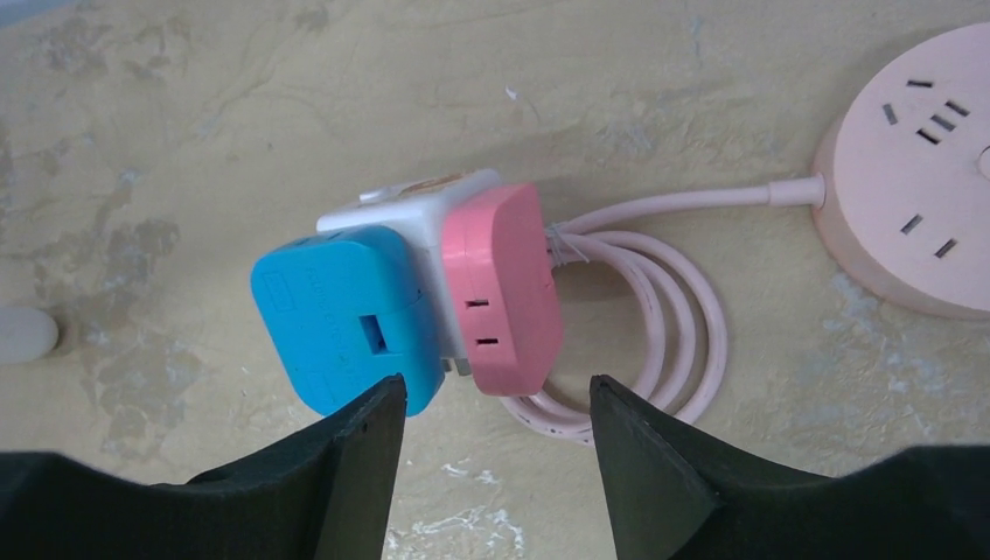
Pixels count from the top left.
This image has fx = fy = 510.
**Question:** Say whether the pink plug adapter at (496, 259) is less than 2.7 inches from the pincer tips.
**Answer:** yes

**Question:** Say whether the blue adapter at (341, 302) is less than 4 inches from the pincer tips.
**Answer:** yes

